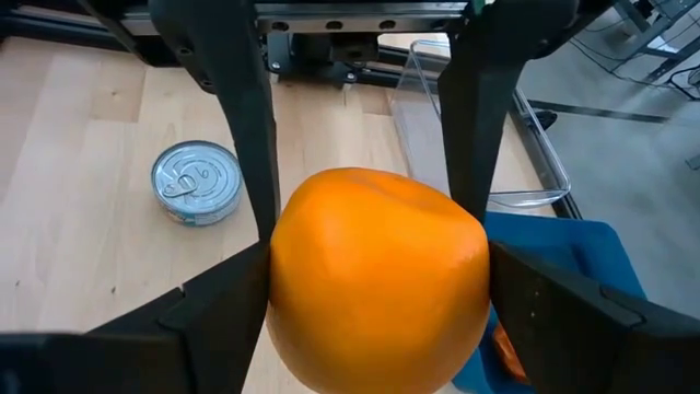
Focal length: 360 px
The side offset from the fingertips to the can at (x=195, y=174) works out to 6.4 inches to the left.
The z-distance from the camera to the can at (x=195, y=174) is 14.0 inches.
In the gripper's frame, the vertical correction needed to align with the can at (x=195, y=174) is 2.0 inches down.
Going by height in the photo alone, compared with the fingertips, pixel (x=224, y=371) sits lower.
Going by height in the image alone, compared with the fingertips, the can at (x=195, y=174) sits higher.
